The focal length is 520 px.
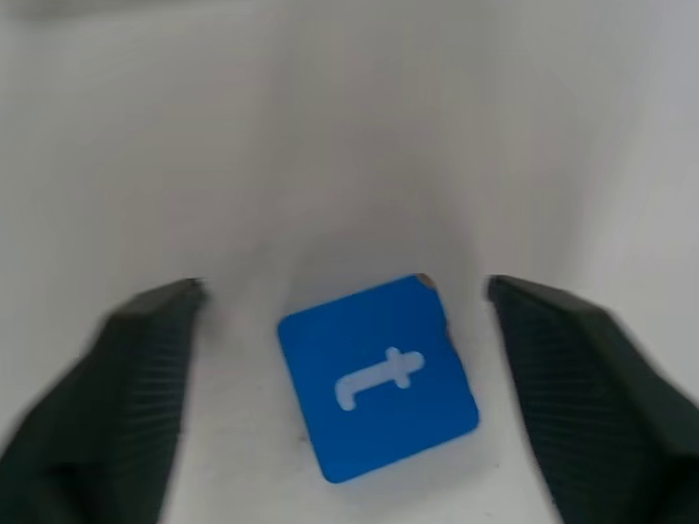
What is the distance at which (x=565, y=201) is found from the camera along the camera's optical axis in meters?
0.115

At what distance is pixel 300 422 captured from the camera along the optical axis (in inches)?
3.94

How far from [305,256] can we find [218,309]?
2.0 cm

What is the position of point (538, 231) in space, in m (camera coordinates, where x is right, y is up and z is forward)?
(0.040, 0.007, 0.113)

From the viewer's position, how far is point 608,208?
0.383 feet

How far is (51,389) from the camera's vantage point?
0.065 m

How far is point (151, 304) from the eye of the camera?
79 mm

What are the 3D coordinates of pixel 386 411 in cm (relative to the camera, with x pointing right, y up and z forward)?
(0.7, -2.7, 9.3)

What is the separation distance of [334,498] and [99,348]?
5.4 centimetres

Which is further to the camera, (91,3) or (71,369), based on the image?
(91,3)

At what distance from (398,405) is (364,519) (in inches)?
0.94

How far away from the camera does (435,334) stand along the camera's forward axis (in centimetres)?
9.7

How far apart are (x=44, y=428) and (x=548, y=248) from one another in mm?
98

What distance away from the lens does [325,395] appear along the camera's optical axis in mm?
92

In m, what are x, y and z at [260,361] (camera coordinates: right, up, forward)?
(-0.017, -0.019, 0.101)

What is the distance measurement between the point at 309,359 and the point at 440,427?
27mm

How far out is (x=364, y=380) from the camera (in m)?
0.093

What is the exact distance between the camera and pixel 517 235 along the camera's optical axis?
112 millimetres

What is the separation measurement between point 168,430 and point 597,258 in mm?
93

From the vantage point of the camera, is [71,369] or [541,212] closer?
[71,369]
